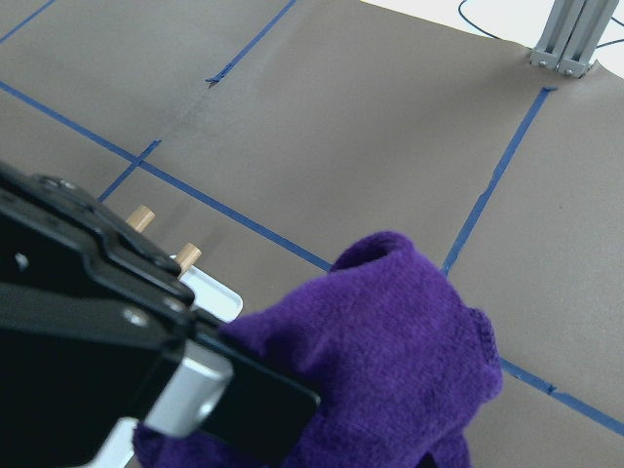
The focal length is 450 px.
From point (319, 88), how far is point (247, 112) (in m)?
0.103

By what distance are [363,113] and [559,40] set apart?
243mm

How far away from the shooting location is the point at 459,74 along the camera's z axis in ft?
1.940

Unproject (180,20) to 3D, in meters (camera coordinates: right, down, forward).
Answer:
(-0.211, -0.338, 0.719)

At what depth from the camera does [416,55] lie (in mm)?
618

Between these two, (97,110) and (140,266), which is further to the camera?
(97,110)

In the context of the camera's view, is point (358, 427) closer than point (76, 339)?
No

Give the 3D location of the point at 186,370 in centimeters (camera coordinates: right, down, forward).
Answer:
(-2.6, 2.9, 9.4)

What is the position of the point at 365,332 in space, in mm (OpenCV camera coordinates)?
(13, 26, 117)

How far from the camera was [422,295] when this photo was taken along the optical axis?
0.413 feet

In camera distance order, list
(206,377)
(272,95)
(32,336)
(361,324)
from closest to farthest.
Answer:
(32,336)
(206,377)
(361,324)
(272,95)

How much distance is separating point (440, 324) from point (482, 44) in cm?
59.7

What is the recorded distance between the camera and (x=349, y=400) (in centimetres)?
11.2

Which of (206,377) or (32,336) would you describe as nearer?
(32,336)

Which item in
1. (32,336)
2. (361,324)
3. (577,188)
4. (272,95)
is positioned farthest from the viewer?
(272,95)

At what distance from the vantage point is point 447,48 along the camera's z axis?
0.617 m

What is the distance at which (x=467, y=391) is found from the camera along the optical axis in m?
0.124

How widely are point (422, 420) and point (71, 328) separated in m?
0.088

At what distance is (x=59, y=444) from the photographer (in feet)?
0.276

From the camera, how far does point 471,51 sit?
1.995 ft

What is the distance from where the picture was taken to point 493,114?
552mm

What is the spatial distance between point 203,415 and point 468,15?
0.858 m

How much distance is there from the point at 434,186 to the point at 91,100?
50.0 centimetres
